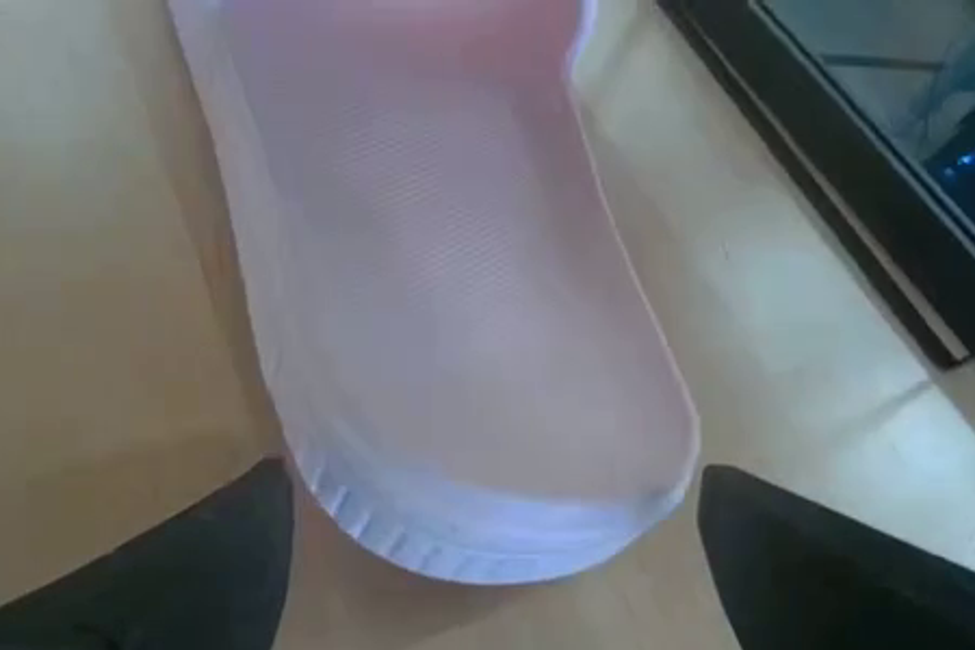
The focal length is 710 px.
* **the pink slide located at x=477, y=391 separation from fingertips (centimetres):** 4.2
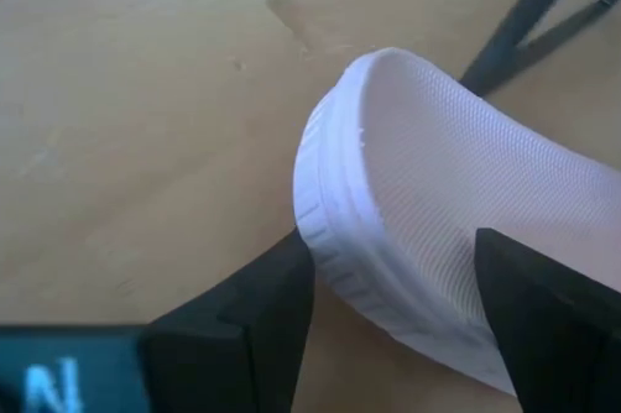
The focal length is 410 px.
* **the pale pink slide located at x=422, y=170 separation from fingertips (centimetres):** 2.8
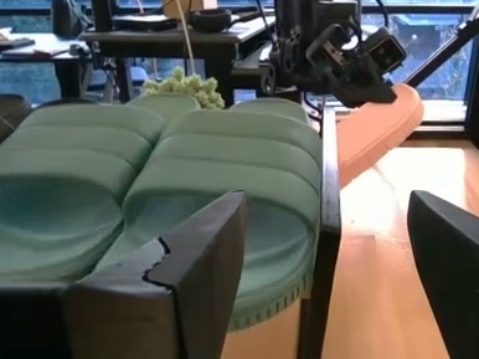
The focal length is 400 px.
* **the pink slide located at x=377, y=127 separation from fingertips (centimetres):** 35.4
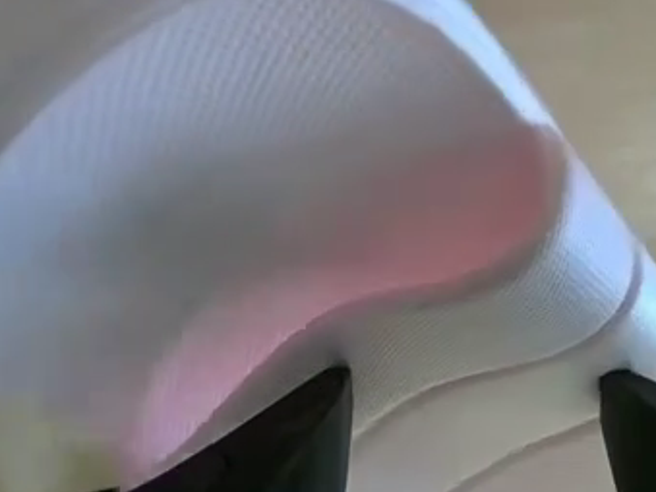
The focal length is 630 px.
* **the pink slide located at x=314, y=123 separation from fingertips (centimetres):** 5.2
